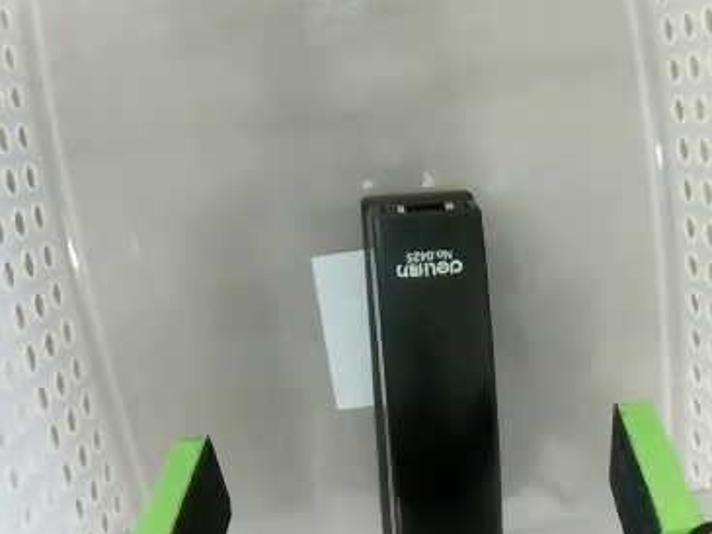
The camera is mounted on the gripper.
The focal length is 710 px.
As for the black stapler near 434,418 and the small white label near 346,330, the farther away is the small white label.
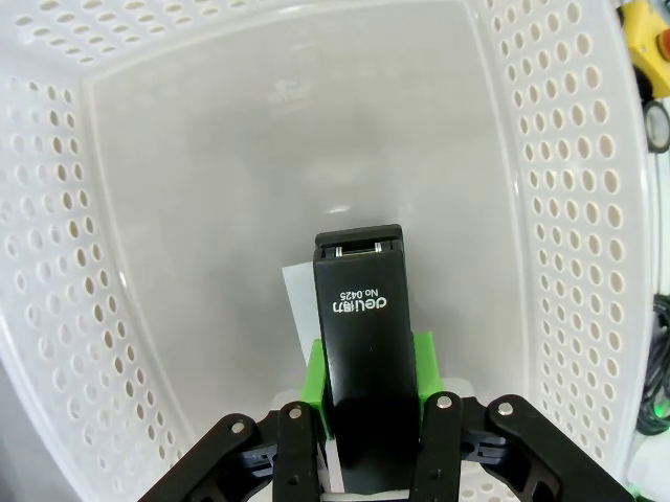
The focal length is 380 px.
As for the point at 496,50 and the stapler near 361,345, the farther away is the point at 496,50.
